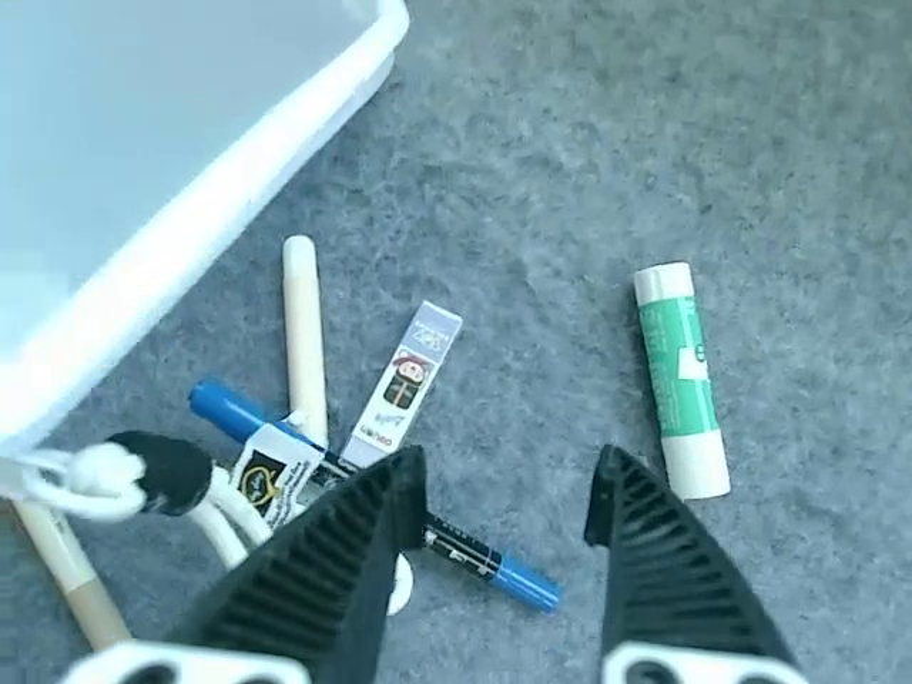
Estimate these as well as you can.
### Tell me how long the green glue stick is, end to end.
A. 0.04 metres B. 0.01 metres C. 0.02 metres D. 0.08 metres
D.

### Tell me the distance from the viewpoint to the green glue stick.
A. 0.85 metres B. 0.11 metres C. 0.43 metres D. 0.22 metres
D.

